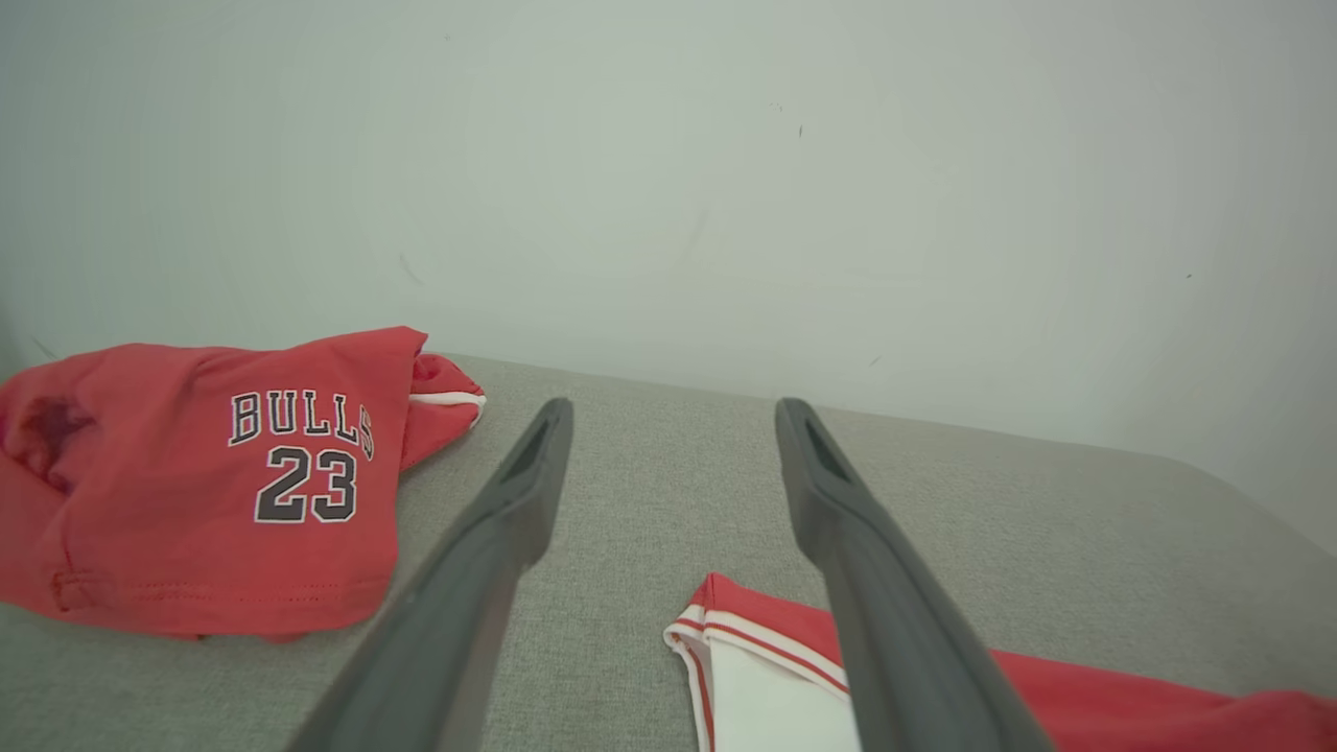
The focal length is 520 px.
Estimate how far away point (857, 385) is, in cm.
66.9
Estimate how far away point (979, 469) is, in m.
0.419
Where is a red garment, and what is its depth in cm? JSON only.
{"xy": [202, 463], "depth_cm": 18.8}
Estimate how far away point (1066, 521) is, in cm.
37.0
